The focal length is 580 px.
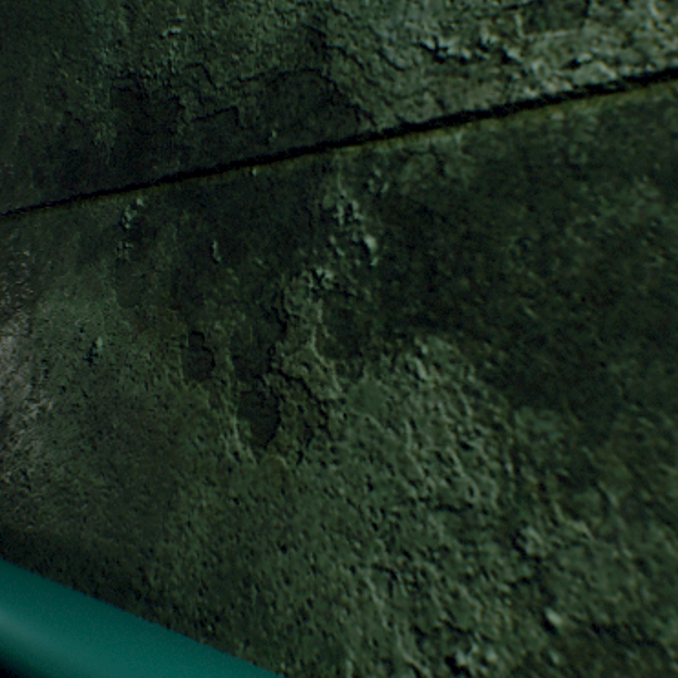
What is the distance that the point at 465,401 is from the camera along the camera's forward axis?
584 millimetres

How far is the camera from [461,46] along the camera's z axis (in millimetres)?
622

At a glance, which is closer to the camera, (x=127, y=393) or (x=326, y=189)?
(x=326, y=189)

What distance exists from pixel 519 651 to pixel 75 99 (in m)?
1.02

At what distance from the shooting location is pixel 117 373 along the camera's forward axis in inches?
33.4

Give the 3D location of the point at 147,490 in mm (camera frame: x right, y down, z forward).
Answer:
(-257, 198, 775)

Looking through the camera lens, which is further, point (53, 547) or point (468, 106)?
point (53, 547)

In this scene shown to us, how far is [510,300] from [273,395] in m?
0.29

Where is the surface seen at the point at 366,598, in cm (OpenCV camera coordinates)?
(2, 25, 60)

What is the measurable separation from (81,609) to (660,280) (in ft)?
2.22

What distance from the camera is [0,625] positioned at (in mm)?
671

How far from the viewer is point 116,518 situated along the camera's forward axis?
2.61ft

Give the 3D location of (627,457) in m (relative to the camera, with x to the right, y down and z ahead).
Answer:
(0.23, 0.09, 0.51)

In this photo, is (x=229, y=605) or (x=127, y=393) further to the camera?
(x=127, y=393)

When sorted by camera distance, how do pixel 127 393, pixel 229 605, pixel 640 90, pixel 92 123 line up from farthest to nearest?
pixel 92 123 → pixel 127 393 → pixel 229 605 → pixel 640 90

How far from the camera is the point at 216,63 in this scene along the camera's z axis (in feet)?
2.62

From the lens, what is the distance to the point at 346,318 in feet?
2.19

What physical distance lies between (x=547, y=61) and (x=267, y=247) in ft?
1.23

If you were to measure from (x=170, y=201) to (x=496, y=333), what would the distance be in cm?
52

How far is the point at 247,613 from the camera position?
2.18 ft

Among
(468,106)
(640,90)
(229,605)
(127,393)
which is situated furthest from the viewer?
(127,393)

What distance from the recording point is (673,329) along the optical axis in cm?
51

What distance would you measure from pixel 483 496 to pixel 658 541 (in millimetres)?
137
